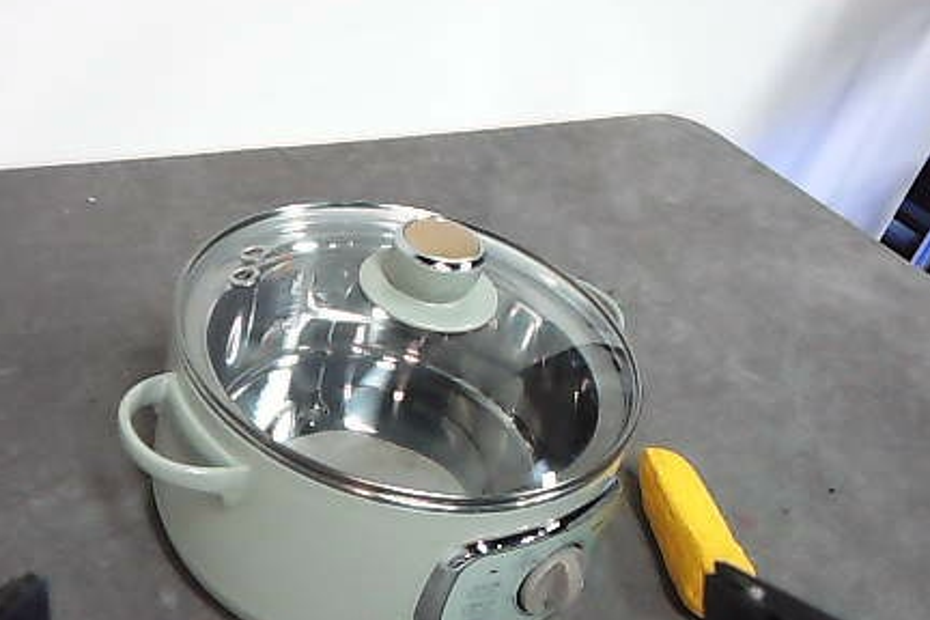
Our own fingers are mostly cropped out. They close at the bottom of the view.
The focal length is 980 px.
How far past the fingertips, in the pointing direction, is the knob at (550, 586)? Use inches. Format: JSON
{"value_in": 10.9}
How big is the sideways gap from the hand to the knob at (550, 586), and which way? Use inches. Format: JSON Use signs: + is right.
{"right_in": 3.1}
